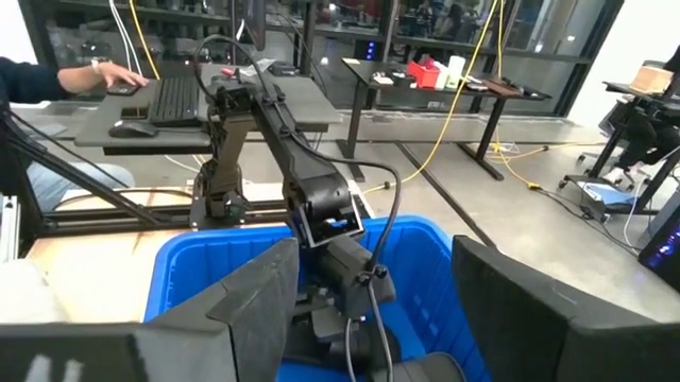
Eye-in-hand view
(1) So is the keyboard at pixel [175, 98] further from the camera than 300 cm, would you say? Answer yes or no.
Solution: No
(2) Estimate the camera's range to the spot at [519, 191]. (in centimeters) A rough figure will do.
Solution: 317 cm
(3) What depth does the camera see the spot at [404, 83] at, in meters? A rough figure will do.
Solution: 2.49 m
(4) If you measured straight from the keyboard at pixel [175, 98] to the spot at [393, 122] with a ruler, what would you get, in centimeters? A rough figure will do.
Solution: 318 cm
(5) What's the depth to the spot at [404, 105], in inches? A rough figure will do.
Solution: 175 in
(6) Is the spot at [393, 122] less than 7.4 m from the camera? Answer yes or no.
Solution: Yes
